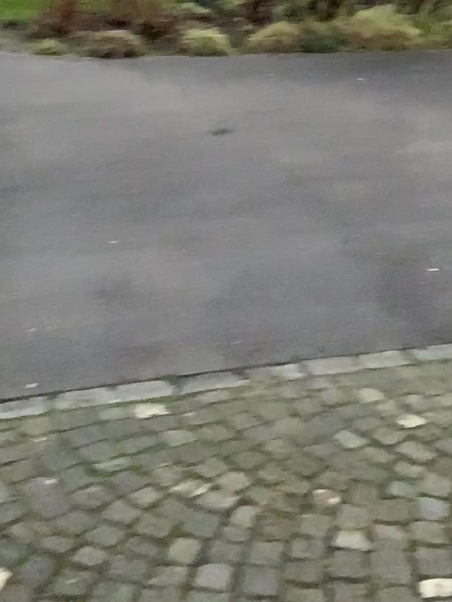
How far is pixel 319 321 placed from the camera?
365 centimetres

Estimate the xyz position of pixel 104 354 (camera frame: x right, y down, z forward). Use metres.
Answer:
(-0.41, 0.18, 3.39)

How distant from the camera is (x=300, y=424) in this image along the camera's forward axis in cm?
297

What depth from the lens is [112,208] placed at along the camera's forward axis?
4875 millimetres

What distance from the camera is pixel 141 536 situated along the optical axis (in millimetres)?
2480

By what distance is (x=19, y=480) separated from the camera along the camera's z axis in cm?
270

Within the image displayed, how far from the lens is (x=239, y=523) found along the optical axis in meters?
2.53

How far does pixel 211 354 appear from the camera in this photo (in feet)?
11.1

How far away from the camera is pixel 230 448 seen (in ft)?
9.34

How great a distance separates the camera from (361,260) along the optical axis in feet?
13.9
